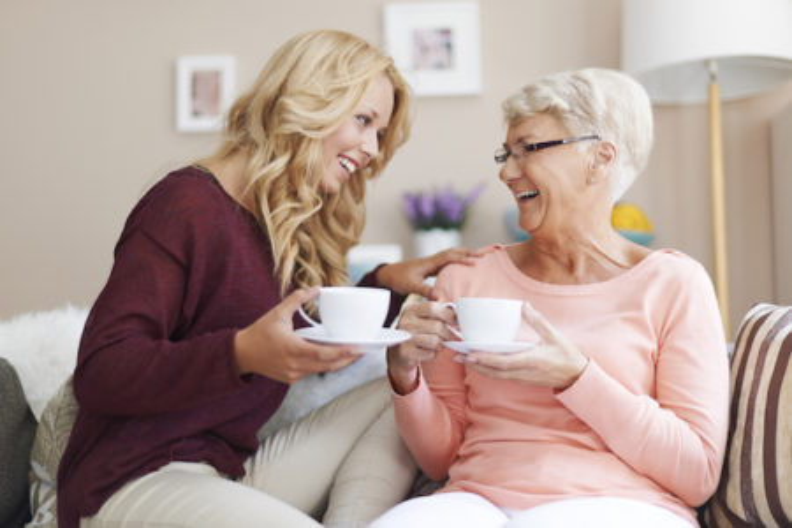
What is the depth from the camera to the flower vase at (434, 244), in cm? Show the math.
Edge pixels: (412, 244), (462, 238)
True span parallel to the image plane ≈ 18.1 cm
Span in pixels = √((462 - 412)² + (244 - 238)²) = 50 px
Focal length ≈ 760 px
Depth = focal length · true span / span in pixels = 760 · 18.1 / 50 = 275.1 cm
